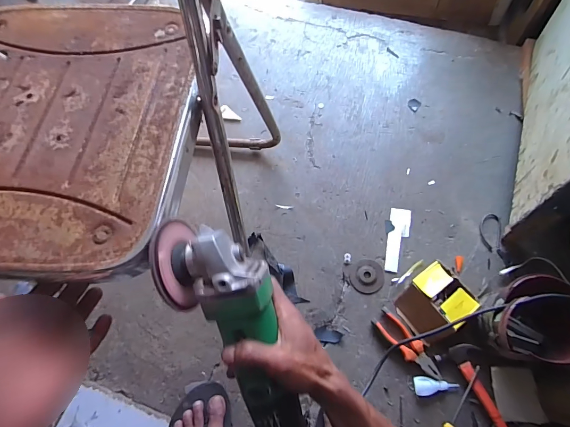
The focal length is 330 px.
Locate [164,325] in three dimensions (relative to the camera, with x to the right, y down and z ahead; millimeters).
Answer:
(-253, 239, 722)

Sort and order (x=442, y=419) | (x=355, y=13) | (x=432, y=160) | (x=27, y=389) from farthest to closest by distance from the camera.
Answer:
(x=355, y=13)
(x=432, y=160)
(x=442, y=419)
(x=27, y=389)

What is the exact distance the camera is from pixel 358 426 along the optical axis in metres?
0.346

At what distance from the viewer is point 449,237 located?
2.340 ft

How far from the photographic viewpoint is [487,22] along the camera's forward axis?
1066mm

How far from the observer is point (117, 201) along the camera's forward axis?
36.4cm

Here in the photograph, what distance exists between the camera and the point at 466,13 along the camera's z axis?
3.506 ft

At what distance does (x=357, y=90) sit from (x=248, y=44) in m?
0.375

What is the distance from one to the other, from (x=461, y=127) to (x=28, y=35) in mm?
873

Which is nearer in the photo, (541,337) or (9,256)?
(9,256)

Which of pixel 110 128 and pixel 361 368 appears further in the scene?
pixel 361 368

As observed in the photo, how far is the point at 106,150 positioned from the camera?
1.291ft

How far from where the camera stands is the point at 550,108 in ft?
2.006

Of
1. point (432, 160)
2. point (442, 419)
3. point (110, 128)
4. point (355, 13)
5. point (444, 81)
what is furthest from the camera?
point (355, 13)

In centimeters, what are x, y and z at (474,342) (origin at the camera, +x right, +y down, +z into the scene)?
(37.4, 25.3, 60.9)

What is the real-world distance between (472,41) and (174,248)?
1.039 metres

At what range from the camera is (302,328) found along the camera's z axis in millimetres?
355

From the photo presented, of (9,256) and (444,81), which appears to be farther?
(444,81)

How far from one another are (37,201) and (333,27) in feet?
3.086

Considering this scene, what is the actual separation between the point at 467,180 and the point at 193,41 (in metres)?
0.681

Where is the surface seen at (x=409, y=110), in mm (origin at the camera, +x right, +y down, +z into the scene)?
(341, -281, 858)

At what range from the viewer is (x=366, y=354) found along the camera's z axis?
0.643m

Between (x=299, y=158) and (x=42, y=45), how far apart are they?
1.723ft
